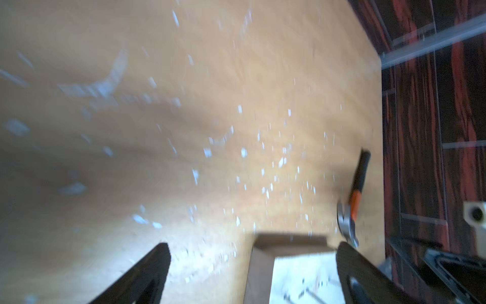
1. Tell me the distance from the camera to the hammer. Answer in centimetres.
36.1 centimetres
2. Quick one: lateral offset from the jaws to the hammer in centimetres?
right by 20.9 centimetres
